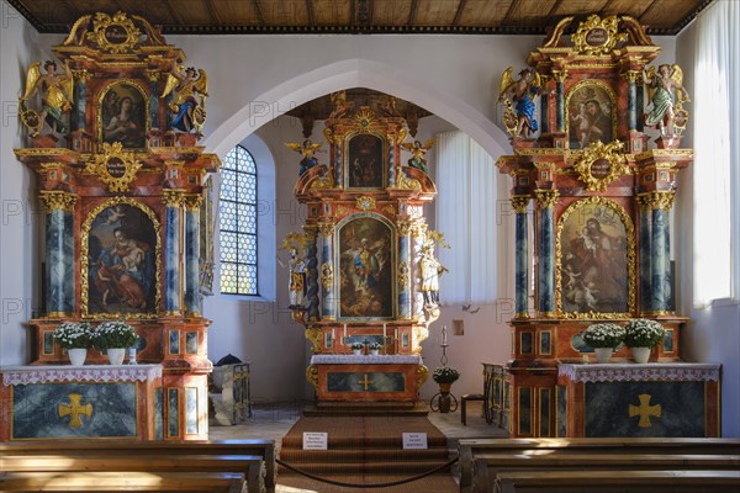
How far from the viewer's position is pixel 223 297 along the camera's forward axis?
18.9 meters

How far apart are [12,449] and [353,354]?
10009mm

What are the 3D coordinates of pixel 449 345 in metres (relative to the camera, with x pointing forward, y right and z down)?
(19.69, 1.69, 2.11)

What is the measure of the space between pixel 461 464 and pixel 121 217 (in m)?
6.57

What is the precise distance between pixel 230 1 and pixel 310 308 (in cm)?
719

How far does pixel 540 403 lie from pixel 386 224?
647 cm

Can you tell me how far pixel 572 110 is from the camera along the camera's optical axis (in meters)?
12.6

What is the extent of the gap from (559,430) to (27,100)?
26.0 ft

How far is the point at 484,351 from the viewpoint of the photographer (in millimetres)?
19094

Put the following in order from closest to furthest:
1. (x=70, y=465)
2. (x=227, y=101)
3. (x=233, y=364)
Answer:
(x=70, y=465) < (x=227, y=101) < (x=233, y=364)

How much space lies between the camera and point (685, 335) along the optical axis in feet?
39.3

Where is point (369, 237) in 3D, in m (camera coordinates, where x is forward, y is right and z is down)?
(17.69, -0.01, -0.18)

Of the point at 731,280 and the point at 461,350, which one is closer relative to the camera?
the point at 731,280

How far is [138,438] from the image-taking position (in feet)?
36.2

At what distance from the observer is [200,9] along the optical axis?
1216cm

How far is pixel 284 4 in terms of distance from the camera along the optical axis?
1201cm

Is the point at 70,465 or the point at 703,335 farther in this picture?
the point at 703,335

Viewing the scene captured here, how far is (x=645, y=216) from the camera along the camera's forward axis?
39.9 feet

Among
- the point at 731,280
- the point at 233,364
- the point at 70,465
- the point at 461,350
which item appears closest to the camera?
the point at 70,465

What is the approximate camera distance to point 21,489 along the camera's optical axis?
5.26 meters

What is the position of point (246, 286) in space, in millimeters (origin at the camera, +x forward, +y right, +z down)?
(19953, -2668, 863)

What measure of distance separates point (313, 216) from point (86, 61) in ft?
21.3

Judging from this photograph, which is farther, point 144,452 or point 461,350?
point 461,350
